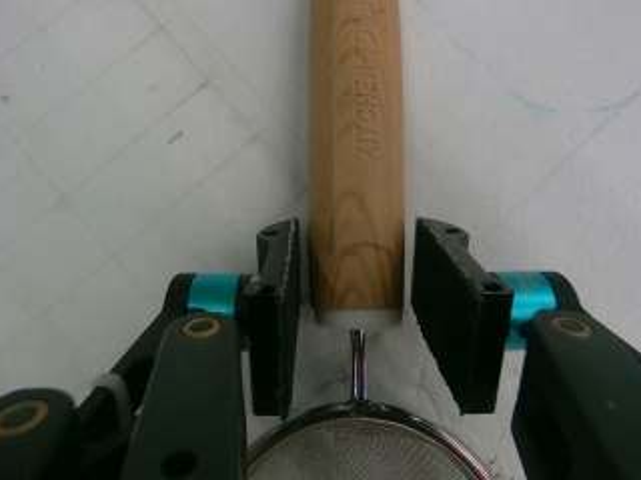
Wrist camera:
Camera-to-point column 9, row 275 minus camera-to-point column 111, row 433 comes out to 47 millimetres.
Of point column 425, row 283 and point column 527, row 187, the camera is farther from point column 527, row 187.
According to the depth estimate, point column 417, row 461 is 91 millimetres from the camera.
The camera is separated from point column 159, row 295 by 106 millimetres.
